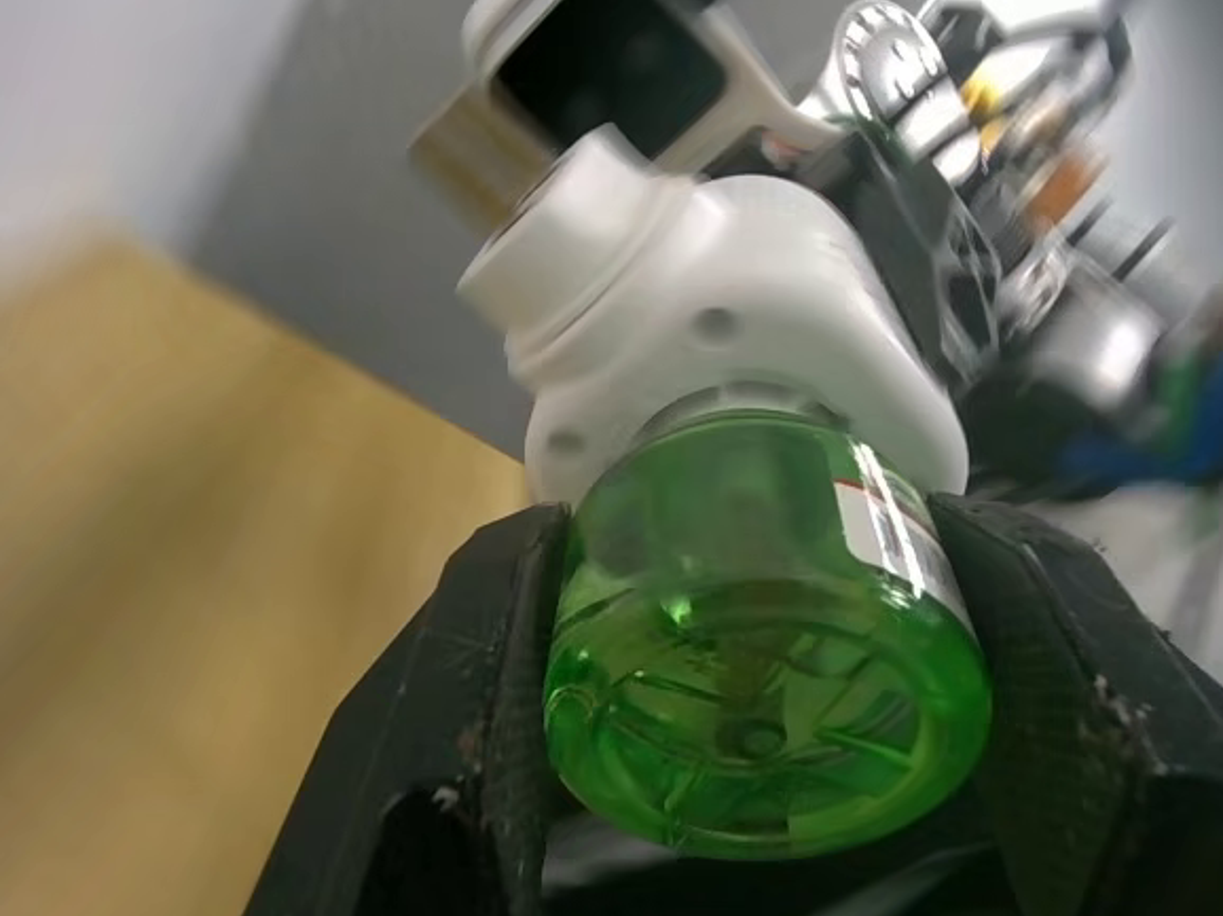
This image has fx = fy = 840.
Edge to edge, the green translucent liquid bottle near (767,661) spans 0.04 m.
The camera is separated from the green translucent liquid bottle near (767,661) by 0.08 m.
